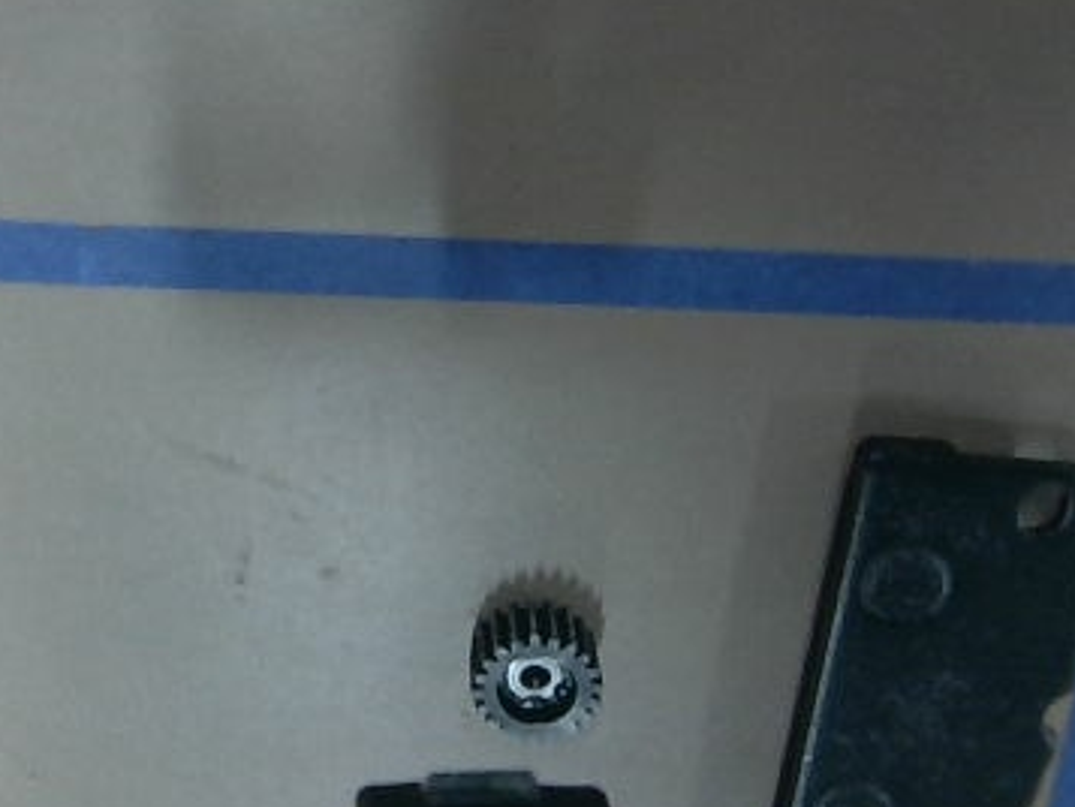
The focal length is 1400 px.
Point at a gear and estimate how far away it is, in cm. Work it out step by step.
Location: (534, 651)
Edges: (535, 573), (535, 733)
Span in pixels = 733 - 573 = 160 px
Physical span ≈ 2.6 cm
Distance = focal length × physical span / span in pixels = 1400 × 2.6 / 160 = 22.8 cm
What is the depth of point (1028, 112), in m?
0.202
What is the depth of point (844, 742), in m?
0.232
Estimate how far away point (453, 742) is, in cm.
24.7
